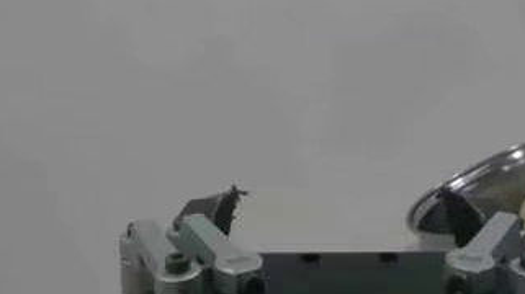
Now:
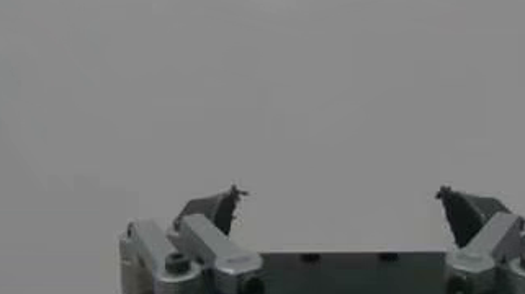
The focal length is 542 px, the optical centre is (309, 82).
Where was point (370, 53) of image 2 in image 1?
[323, 10]
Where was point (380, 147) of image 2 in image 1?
[331, 104]
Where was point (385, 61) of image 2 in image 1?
[337, 18]
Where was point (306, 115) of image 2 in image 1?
[258, 72]
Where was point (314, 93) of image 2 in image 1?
[267, 50]
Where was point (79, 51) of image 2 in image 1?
[22, 5]
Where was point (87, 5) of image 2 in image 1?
out of view
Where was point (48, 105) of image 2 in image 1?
out of view
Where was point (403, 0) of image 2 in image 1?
out of view
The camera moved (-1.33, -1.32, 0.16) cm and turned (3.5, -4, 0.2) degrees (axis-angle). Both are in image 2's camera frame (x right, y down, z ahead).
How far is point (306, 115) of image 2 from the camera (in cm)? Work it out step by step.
Match in image 1: (258, 72)
Lens distortion: small
With the camera's turn undone = (258, 72) rotated by (-3.5, 4, -0.2) degrees = (296, 105)
Disparity in x = 296 − 306 = -10 px
Pixels from centre = 296 − 309 = -13 px
Depth = (focal length × move right − pixels from centre × move ahead) / disparity = (542 × (-1.33) − (-13) × 0.16) / (-10) = (-720.86 − (-2.08)) / (-10) = -718.78 / (-10) = 71.9 cm
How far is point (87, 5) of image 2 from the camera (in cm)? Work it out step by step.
Match in image 1: out of view, so can't triangulate
Estimated depth ≈ 73.4 cm
